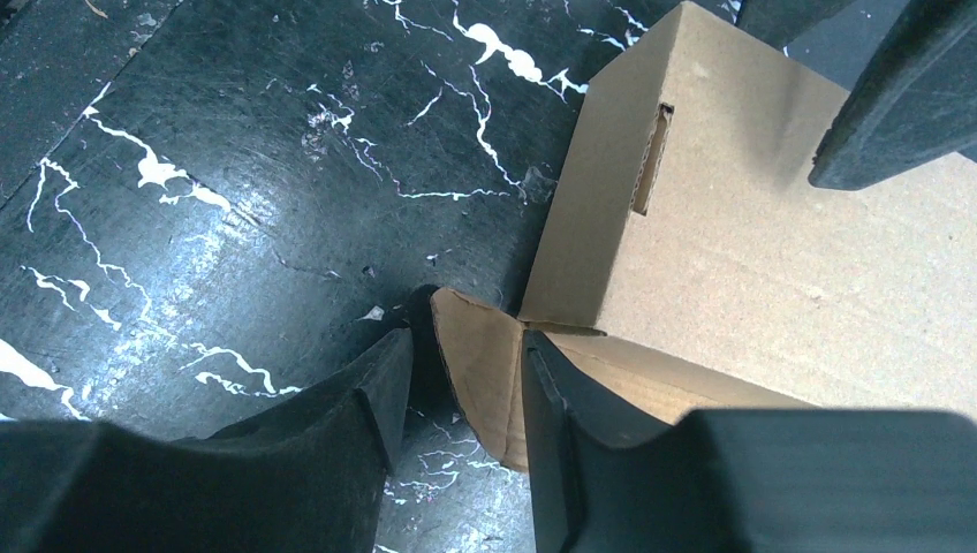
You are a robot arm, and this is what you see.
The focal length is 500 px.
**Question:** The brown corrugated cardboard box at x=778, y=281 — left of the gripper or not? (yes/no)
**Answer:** no

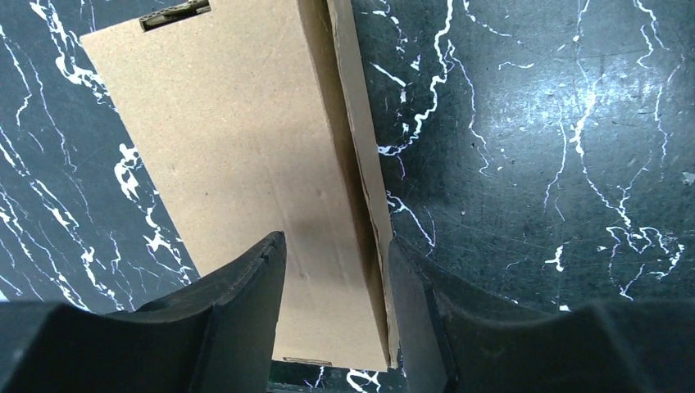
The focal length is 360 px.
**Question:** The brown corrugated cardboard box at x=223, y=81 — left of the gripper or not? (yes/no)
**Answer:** yes

